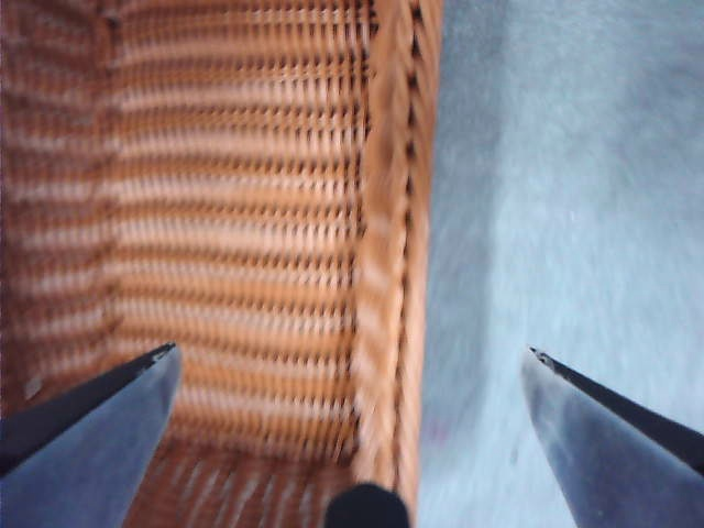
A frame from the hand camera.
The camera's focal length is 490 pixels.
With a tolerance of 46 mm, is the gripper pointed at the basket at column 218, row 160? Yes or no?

no

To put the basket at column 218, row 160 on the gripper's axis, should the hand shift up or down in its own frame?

up

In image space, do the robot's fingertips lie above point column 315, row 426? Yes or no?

yes

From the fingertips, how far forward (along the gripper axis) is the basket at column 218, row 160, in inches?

4.6 in

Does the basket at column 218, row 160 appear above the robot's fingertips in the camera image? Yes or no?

yes

